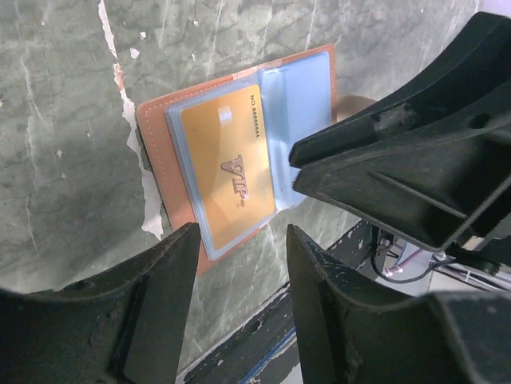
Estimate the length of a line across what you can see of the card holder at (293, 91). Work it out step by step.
Real size: about 9.6 cm
Edges: (243, 74), (285, 208)
Size in the image = sqrt((285 - 243)^2 + (208 - 74)^2) = 140 px
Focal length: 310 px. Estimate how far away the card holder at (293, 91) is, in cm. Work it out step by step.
Depth = focal length * real size / size in the image = 310 * 9.6 / 140 = 21.3 cm
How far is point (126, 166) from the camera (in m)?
0.145
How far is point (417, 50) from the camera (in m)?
0.348
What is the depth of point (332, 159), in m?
0.147
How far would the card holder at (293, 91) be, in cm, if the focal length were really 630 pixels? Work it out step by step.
Depth = focal length * real size / size in the image = 630 * 9.6 / 140 = 43.2 cm
